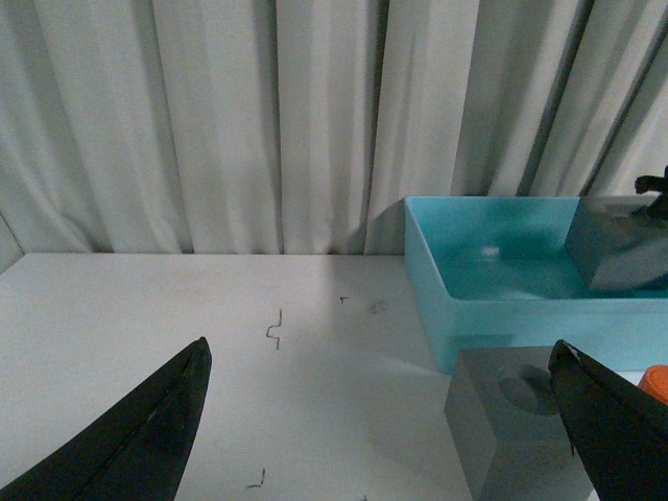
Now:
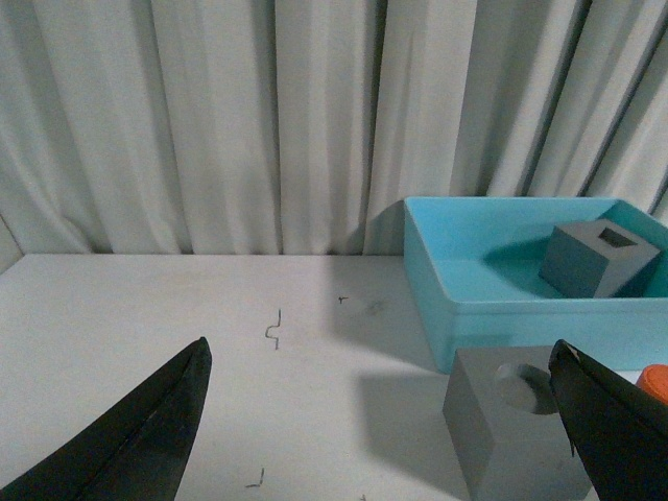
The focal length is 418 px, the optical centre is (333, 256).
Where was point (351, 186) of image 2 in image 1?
[352, 185]
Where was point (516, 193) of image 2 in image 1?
[517, 193]
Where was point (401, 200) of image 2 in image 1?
[402, 200]
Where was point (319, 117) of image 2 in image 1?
[321, 116]
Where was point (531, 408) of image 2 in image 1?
[533, 409]
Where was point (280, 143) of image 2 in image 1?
[281, 142]
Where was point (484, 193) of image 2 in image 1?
[485, 193]
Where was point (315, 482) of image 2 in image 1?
[316, 483]
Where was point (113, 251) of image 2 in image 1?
[113, 250]
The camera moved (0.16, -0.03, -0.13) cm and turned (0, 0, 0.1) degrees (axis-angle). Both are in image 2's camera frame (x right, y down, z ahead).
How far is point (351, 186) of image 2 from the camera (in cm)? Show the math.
In image 1: (352, 185)
Lens distortion: small
With the camera's turn undone = (352, 185) rotated by (0, 0, -0.1) degrees = (352, 185)
Shift in x = 352 - 351 = 1 px, too small to triangulate
Depth by eye ≈ 56.8 cm
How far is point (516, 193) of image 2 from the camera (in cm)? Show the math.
In image 1: (517, 193)
Lens distortion: small
With the camera's turn undone = (517, 193) rotated by (0, 0, -0.1) degrees = (517, 193)
Shift in x = 517 - 516 = 1 px, too small to triangulate
Depth by eye ≈ 59.6 cm
